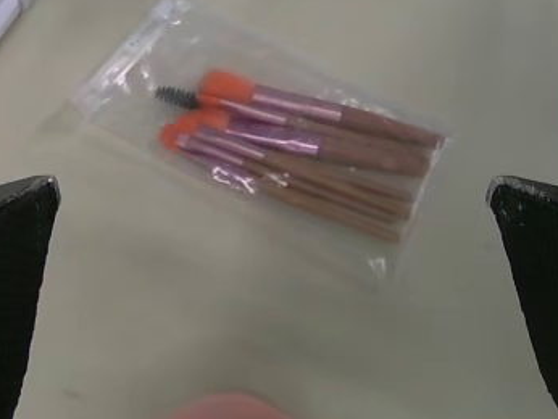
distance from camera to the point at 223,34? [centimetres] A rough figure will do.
Estimated at 32 cm.
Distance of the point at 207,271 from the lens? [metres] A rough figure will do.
About 0.24 m.
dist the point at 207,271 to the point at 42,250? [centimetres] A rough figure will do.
Somewhere around 15 cm.
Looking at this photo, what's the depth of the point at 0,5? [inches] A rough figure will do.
Around 10 in.
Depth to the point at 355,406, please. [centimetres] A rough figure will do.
It's about 22 cm away.
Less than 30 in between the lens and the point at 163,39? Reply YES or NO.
YES.
